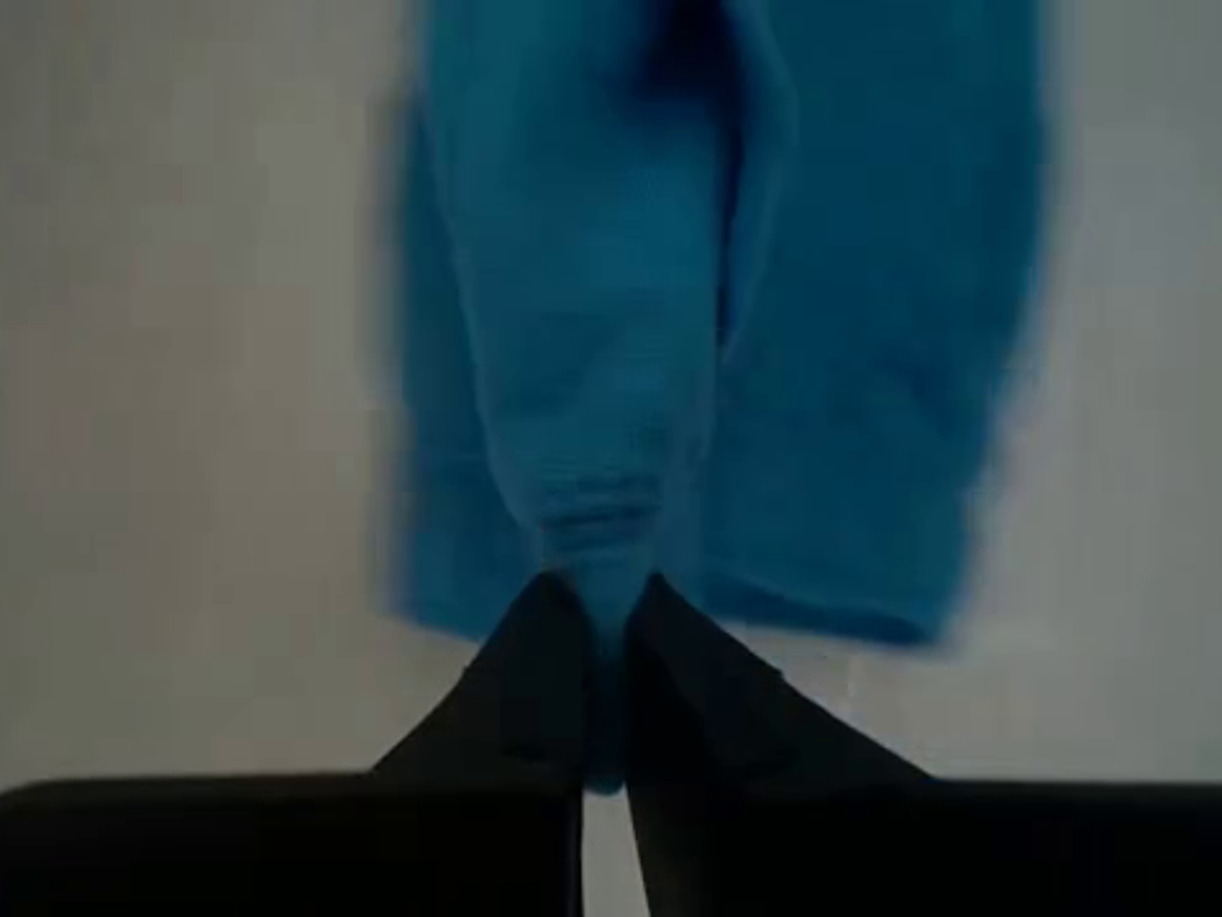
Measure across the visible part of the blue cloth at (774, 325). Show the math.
Actual span ≈ 14.4 cm
Endpoints: (398, 325), (1020, 325)
Span in pixels = 1020 − 398 = 622 px
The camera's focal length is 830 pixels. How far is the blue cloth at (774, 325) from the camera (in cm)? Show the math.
Distance = focal length × actual span ÷ span in pixels = 830 × 14.4 ÷ 622 = 19.2 cm
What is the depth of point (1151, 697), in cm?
18.5
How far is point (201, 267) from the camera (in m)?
0.202
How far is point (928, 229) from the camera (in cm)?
18.7
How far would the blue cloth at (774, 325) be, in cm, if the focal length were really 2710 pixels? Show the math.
Distance = focal length × actual span ÷ span in pixels = 2710 × 14.4 ÷ 622 = 62.7 cm
